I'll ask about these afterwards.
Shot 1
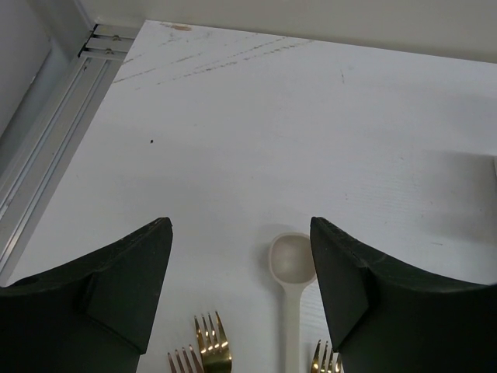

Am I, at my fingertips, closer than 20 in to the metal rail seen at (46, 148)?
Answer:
yes
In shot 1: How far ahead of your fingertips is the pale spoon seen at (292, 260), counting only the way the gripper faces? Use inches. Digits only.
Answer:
1.6
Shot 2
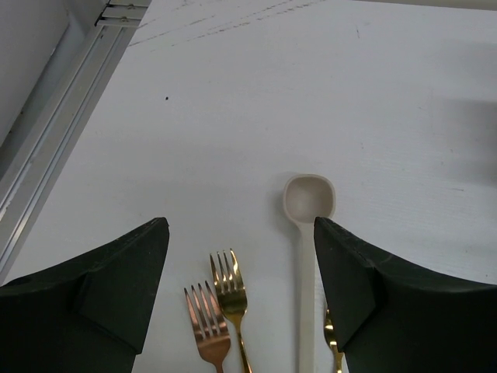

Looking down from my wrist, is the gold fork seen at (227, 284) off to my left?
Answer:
yes
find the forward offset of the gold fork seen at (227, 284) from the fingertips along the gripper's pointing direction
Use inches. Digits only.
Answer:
0.7
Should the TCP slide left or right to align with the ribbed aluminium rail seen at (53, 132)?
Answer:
left
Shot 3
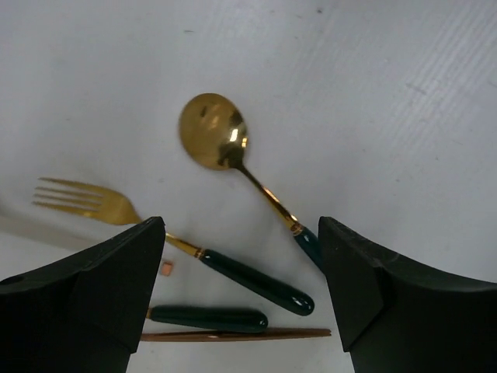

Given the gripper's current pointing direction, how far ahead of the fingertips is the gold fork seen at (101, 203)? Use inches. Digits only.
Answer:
1.5
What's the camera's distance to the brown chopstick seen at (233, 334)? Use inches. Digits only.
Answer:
8.7
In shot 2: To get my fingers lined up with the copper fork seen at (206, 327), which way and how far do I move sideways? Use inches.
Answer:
left 1.2
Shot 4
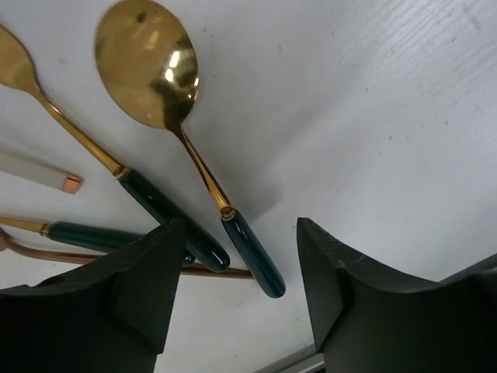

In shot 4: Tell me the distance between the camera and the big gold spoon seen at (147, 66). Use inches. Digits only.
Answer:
4.8
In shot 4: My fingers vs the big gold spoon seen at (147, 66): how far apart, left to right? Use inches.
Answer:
left 1.4
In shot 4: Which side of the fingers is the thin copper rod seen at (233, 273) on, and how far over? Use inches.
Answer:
left 0.2
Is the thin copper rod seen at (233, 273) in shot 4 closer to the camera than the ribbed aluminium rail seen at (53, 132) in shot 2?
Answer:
yes
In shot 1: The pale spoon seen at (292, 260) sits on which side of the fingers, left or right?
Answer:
right
